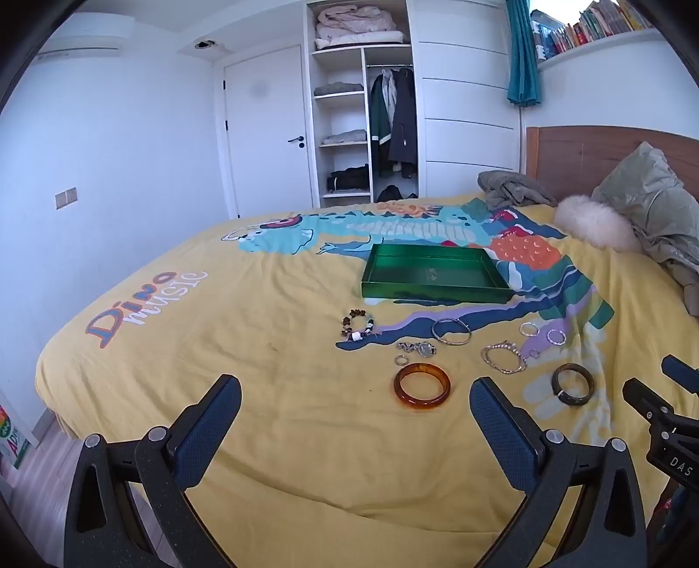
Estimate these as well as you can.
Input: Quick sanity check: the empty green tray at column 437, row 291 more than 1000 millimetres out from the camera? Reply YES or NO.
Output: NO
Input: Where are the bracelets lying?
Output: On the bed
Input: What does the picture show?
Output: A bedroom with bracelets, rings and a tray laid out on a bed, an open wardrobe behind it, and dark gripper jaws in the foreground.
Input: What is the depth value of pixel column 542, row 399 in millimeters? Roughly is fine.
Output: 278 millimetres
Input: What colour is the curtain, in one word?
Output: Teal
Input: Compare pixel column 385, row 73 with pixel column 441, row 73: which one is closer to the camera?
Output: pixel column 441, row 73
Input: Which one is deeper in the image, the crumpled grey garment at column 511, row 187 or pixel column 274, row 478?
Output: the crumpled grey garment at column 511, row 187
